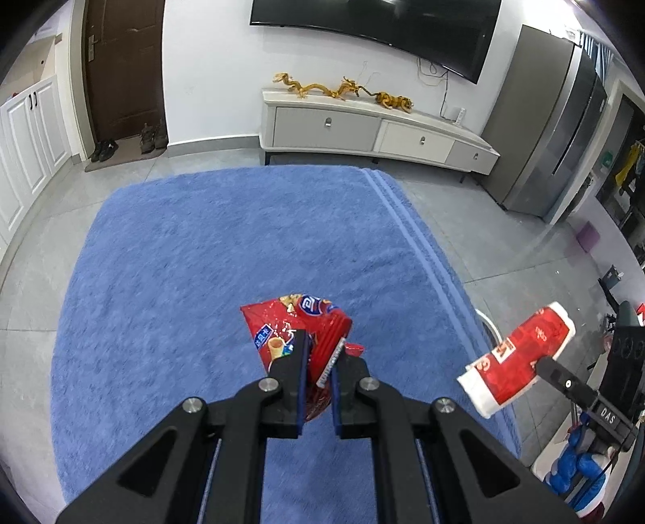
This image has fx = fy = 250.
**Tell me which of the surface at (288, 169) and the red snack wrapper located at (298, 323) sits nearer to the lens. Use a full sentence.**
Looking at the surface at (288, 169) and the red snack wrapper located at (298, 323), the camera sits closer to the red snack wrapper located at (298, 323).

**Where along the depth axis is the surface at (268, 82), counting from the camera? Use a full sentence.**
The surface at (268, 82) lies at roughly 43.1 inches from the camera.

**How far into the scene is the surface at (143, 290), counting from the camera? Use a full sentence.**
The range from the camera to the surface at (143, 290) is 10.2 inches.

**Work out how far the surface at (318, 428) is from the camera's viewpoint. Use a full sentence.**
Seen from the camera, the surface at (318, 428) lies at a depth of 8.0 inches.

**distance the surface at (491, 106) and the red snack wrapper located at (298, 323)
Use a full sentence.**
distance from the surface at (491, 106) to the red snack wrapper located at (298, 323) is roughly 96.5 inches

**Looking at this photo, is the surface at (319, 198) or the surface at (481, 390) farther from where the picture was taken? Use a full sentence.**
In terms of distance to the camera, between the surface at (319, 198) and the surface at (481, 390) the larger belongs to the surface at (319, 198).

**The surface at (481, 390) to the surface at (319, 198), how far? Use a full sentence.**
Taking depth into account, the surface at (481, 390) and the surface at (319, 198) are 14.4 inches apart.

